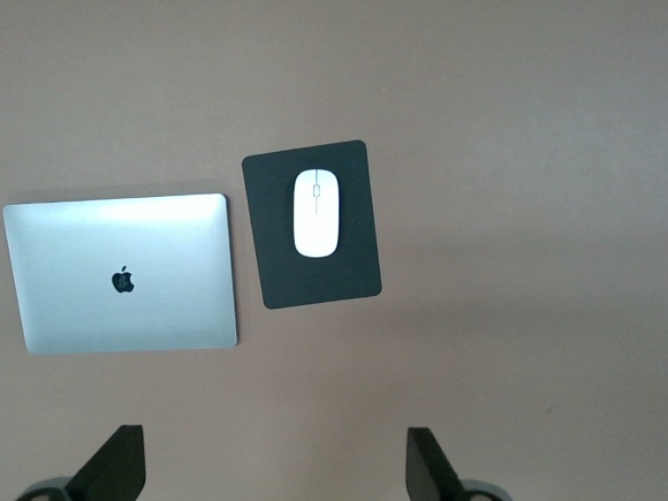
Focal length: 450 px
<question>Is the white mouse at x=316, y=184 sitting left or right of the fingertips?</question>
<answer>Right, as far as I can tell.</answer>
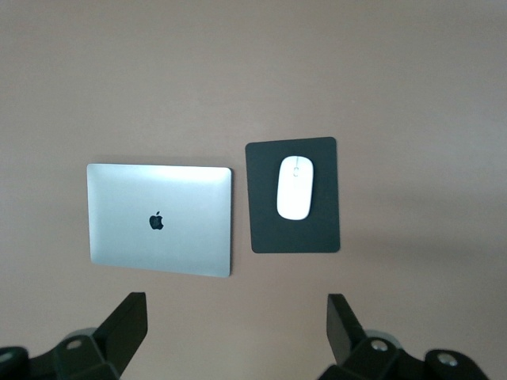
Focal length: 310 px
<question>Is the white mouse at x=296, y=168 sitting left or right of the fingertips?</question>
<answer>Right, as far as I can tell.</answer>
